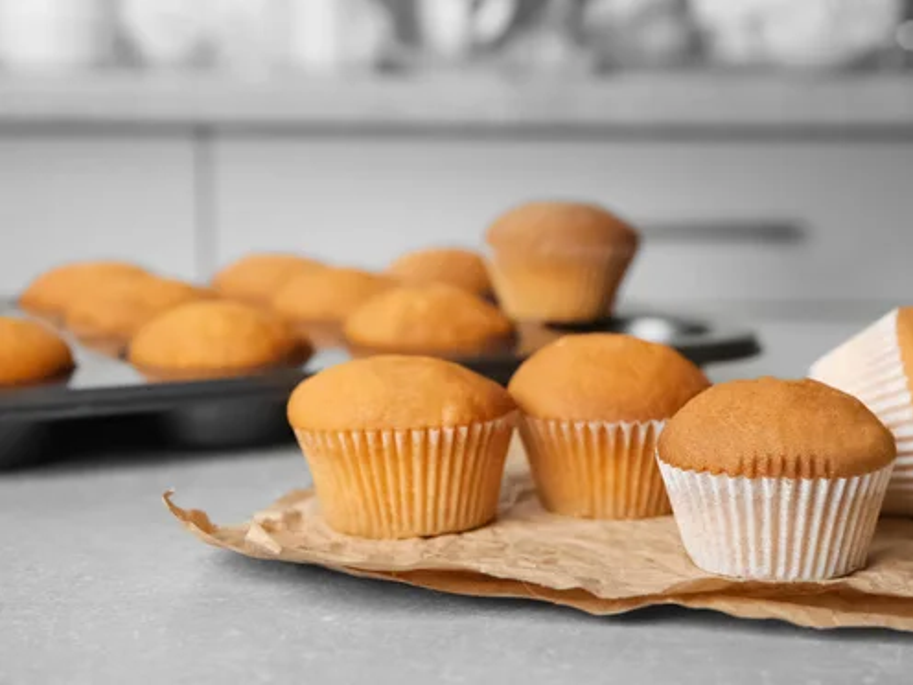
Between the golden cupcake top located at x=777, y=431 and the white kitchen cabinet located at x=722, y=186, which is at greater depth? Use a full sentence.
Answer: Between the golden cupcake top located at x=777, y=431 and the white kitchen cabinet located at x=722, y=186, the object deeper in the scene is the white kitchen cabinet.
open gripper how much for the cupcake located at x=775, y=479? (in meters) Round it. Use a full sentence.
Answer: Measured across, the cupcake located at x=775, y=479 comes to 0.07m.
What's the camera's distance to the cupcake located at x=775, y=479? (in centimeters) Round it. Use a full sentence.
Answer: Relative to the camera, the cupcake located at x=775, y=479 sits at a depth of 62cm.
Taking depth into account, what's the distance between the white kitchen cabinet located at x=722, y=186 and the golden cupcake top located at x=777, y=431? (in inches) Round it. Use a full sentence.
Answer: The straight-line distance between the white kitchen cabinet located at x=722, y=186 and the golden cupcake top located at x=777, y=431 is 50in.
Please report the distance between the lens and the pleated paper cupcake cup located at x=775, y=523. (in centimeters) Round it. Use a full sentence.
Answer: Seen from the camera, the pleated paper cupcake cup located at x=775, y=523 lies at a depth of 62cm.
